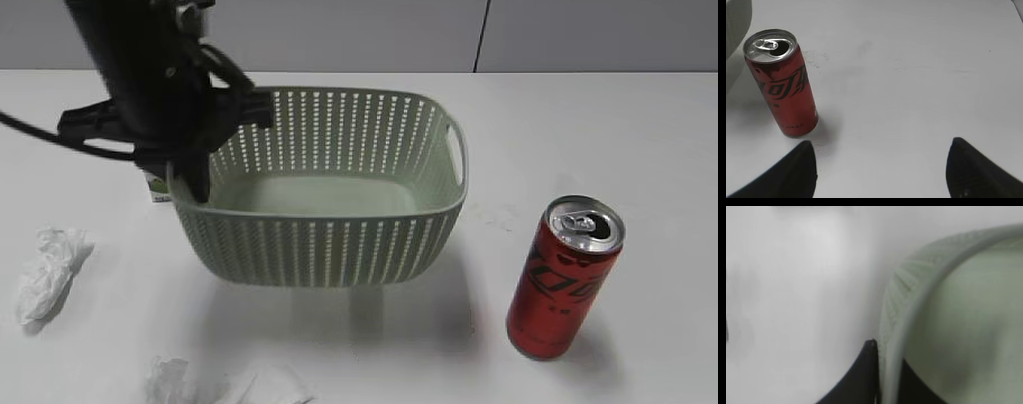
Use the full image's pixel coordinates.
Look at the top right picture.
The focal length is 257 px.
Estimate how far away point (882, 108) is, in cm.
39.6
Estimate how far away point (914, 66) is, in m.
0.46
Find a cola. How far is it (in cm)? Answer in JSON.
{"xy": [782, 84], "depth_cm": 28.0}
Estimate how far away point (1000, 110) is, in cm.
40.3
